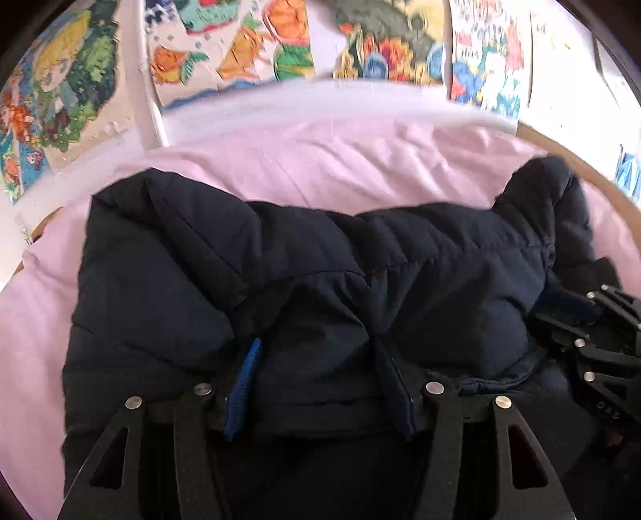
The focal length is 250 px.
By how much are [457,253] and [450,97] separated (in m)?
0.46

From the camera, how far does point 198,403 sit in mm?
62

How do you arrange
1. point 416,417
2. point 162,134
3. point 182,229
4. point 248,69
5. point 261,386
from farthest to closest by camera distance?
point 162,134
point 248,69
point 182,229
point 261,386
point 416,417

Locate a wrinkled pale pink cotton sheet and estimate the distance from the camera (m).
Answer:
(341,168), 0.236 m

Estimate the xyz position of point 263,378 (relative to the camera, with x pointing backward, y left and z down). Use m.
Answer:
(-0.095, 0.022, 0.041)

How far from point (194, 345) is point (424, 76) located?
0.53m

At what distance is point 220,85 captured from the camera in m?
0.28

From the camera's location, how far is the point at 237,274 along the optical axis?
11.5 centimetres

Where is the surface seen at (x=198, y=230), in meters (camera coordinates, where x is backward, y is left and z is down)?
(-0.115, 0.060, -0.024)

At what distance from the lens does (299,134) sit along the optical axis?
0.28m

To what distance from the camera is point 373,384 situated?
9.4cm

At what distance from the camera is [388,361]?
0.297 feet

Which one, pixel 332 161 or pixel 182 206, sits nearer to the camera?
pixel 182 206

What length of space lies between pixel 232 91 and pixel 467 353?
0.43 metres

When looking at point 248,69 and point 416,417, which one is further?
point 248,69

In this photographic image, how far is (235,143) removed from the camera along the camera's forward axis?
9.86 inches

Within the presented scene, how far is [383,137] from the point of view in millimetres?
299

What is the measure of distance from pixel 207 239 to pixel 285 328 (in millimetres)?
59
